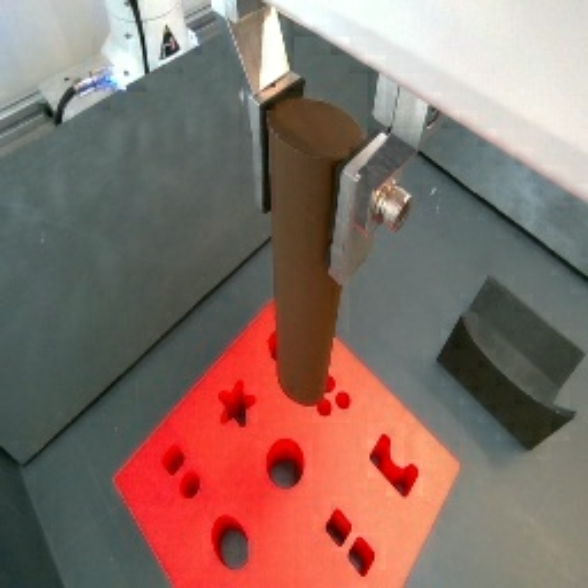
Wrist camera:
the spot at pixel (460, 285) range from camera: 487 mm.
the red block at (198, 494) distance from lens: 320 mm.
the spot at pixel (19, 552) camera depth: 314 mm.
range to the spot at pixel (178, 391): 415 mm.
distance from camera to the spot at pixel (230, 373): 371 mm.
